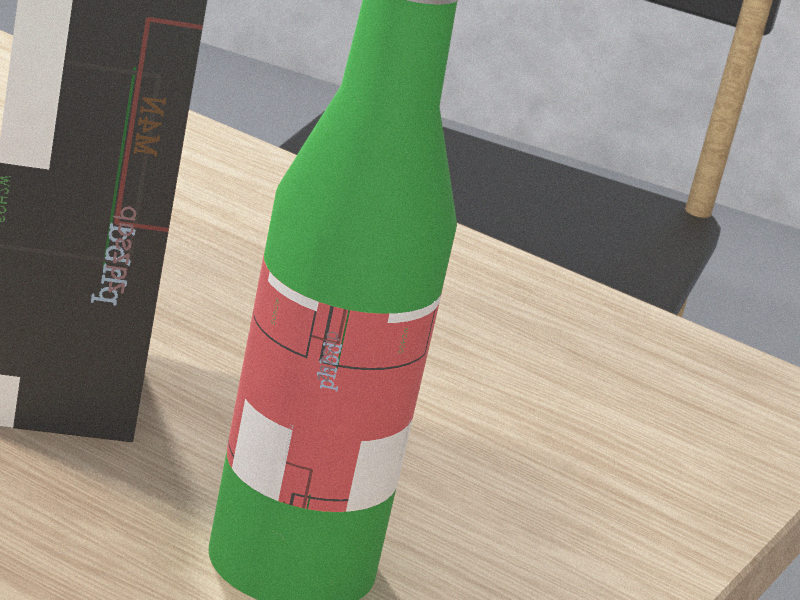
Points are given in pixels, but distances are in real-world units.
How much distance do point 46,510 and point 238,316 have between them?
18.5cm

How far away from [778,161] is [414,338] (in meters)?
2.871

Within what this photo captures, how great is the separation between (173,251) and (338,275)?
29.8cm

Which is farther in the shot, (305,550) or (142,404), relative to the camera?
(142,404)

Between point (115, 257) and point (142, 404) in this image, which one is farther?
point (142, 404)

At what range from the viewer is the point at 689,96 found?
11.488 feet

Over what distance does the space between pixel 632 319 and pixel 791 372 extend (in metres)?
0.076

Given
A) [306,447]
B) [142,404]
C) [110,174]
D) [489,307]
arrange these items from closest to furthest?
1. [306,447]
2. [110,174]
3. [142,404]
4. [489,307]

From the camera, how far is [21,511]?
751mm

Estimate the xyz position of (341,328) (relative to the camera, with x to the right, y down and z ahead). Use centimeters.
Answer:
(-1.9, 0.9, 68.5)

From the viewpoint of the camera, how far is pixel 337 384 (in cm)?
69.3

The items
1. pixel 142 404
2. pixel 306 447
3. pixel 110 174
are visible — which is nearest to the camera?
pixel 306 447

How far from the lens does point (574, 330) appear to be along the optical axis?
0.973m

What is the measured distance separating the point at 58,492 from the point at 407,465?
0.142m

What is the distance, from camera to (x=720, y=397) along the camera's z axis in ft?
3.089

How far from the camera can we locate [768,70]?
11.299 ft

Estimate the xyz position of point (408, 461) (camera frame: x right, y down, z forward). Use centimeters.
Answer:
(0.3, 6.3, 83.7)

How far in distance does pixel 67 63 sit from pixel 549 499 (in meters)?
0.252

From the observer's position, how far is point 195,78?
11.773ft

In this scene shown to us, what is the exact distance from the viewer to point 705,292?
3.214 metres

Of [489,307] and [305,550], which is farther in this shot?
[489,307]

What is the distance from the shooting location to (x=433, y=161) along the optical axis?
0.678 m

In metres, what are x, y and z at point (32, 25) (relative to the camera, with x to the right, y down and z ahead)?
(-0.125, -0.093, 0.730)
